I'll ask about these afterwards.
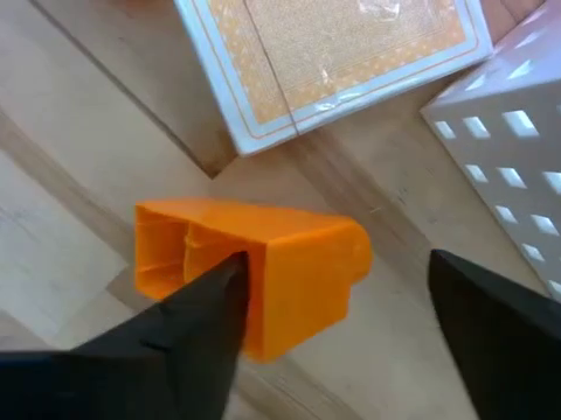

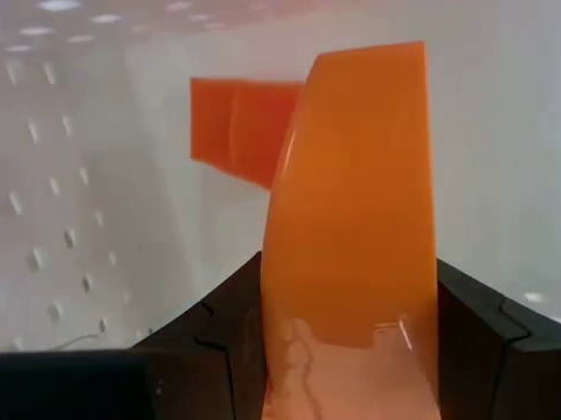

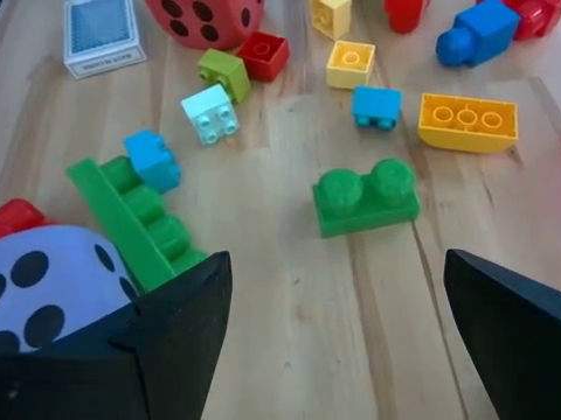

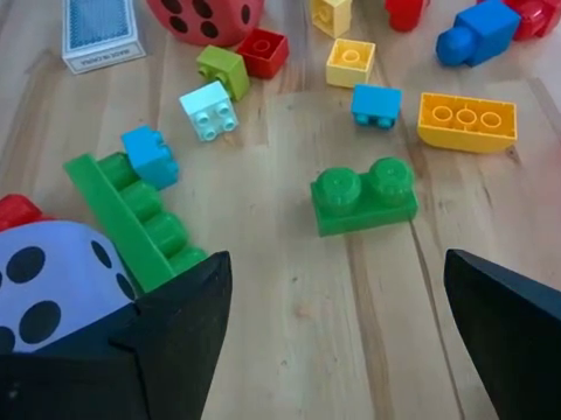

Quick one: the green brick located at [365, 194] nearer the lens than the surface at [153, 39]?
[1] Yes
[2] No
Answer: [1] Yes
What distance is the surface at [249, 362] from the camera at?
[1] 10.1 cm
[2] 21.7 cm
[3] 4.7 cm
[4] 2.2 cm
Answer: [2] 21.7 cm
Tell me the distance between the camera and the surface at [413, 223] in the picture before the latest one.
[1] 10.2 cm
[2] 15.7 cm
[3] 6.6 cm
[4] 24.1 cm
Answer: [4] 24.1 cm
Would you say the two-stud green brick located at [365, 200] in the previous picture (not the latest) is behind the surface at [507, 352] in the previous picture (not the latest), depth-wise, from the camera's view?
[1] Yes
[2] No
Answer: [1] Yes
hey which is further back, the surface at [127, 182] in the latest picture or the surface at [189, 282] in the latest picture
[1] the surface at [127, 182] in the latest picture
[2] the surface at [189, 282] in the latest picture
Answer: [1] the surface at [127, 182] in the latest picture
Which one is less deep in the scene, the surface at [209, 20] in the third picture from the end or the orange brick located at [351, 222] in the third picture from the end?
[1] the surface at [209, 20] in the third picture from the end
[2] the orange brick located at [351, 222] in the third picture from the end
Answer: [2] the orange brick located at [351, 222] in the third picture from the end
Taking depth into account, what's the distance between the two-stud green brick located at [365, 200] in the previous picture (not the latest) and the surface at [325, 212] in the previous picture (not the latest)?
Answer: 2.5 cm
